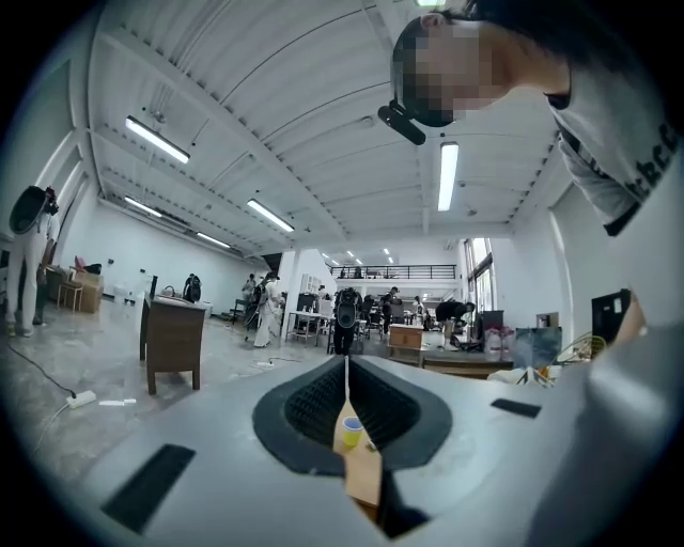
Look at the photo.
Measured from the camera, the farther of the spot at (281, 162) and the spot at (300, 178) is the spot at (300, 178).
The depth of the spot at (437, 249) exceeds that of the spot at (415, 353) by 2.9 meters.
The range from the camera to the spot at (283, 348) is 3.1 meters.
